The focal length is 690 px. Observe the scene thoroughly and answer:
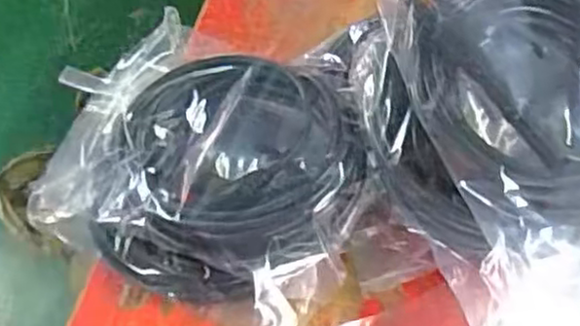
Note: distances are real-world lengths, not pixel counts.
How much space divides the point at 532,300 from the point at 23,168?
2.835 feet

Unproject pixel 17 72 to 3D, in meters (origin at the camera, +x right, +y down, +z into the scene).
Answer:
(-0.722, -0.251, 1.978)

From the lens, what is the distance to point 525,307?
2.254ft

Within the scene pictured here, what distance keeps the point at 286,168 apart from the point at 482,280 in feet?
0.707

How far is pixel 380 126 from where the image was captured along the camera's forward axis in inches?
26.42

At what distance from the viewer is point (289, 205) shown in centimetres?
65.2

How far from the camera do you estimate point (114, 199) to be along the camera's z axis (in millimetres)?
714

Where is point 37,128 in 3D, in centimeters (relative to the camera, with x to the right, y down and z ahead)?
(-62.9, -9.3, 187.3)

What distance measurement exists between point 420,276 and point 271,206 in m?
0.173

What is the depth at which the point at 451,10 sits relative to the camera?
24.16 inches

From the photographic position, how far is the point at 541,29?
62.7 cm

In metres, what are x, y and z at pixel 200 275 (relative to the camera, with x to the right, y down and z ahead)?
(-0.082, 0.108, 0.701)

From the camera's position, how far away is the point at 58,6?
2018 mm

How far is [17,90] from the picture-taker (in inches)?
76.81

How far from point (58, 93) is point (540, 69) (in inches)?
60.91

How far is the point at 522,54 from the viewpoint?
2.045ft

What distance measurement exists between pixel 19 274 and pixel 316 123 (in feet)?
3.626
